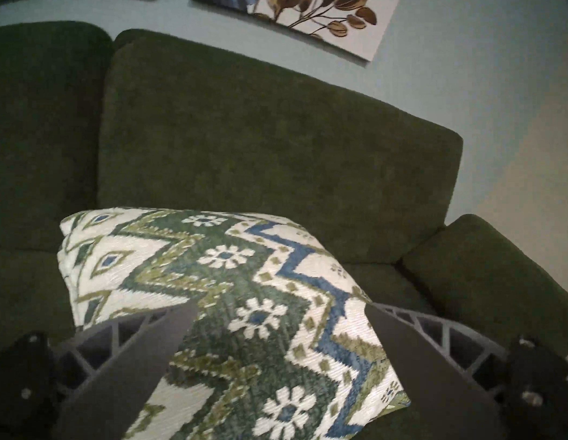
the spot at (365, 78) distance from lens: 93.1 centimeters
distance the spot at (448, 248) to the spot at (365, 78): 65.9 centimeters
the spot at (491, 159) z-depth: 136.8 centimeters
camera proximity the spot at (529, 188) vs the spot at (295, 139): the spot at (295, 139)
